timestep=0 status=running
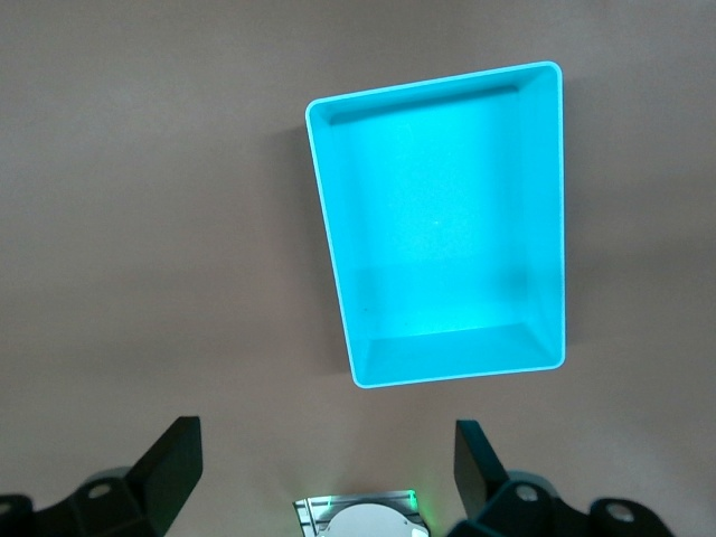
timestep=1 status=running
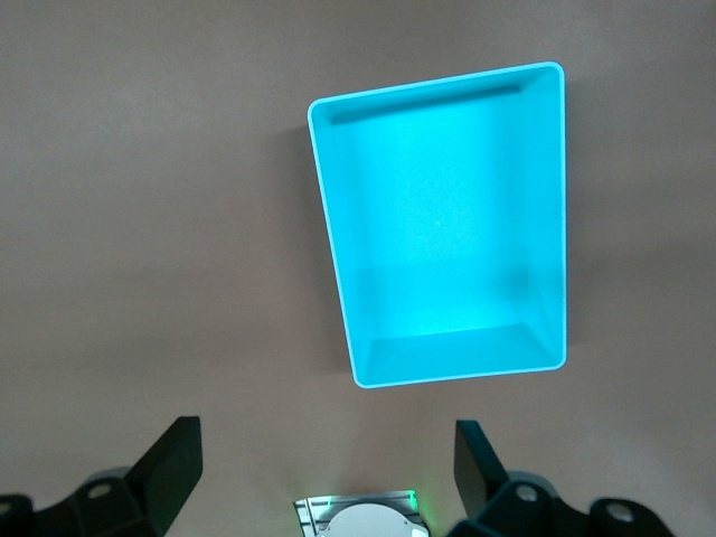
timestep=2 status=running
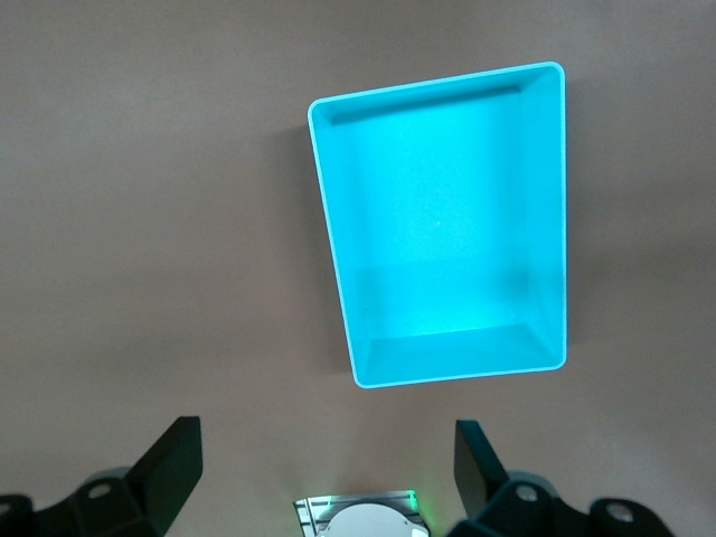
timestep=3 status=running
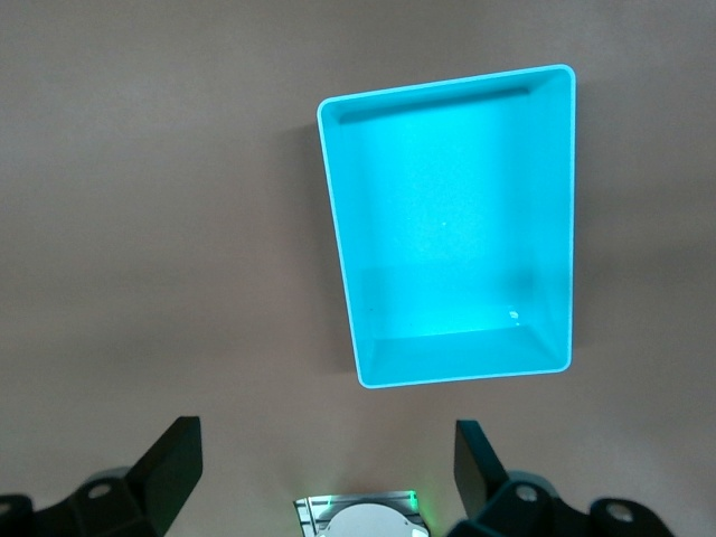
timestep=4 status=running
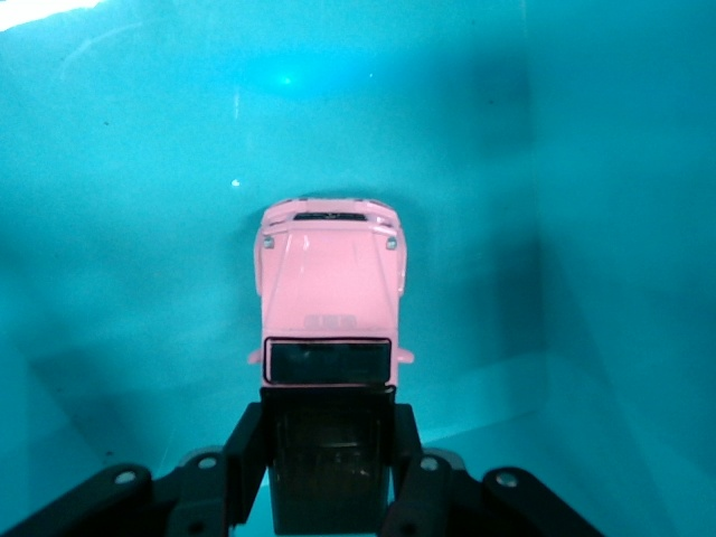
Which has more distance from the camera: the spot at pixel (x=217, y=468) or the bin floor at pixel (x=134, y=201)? bin floor at pixel (x=134, y=201)
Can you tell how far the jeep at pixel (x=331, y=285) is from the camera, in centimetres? 14.9
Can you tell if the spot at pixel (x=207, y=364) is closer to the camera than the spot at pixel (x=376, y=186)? No
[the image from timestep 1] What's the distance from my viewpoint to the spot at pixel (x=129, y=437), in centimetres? 67.2
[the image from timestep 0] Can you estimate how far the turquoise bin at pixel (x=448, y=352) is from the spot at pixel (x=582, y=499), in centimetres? 36.5
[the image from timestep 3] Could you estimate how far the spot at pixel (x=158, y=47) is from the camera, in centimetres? 49.2
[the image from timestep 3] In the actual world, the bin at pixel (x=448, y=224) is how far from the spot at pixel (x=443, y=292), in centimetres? 9.1
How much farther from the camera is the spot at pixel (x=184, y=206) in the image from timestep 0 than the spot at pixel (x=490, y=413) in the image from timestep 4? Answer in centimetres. 33.3
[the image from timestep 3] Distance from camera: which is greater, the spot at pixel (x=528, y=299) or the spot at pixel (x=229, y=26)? spot at pixel (x=528, y=299)
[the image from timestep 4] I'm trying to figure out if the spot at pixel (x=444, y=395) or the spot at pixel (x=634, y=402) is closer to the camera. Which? spot at pixel (x=634, y=402)
